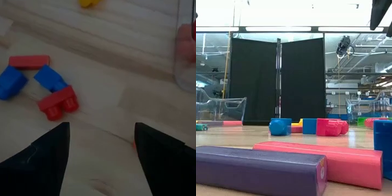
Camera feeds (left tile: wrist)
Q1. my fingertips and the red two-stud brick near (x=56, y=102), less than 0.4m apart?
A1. yes

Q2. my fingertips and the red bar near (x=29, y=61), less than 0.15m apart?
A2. no

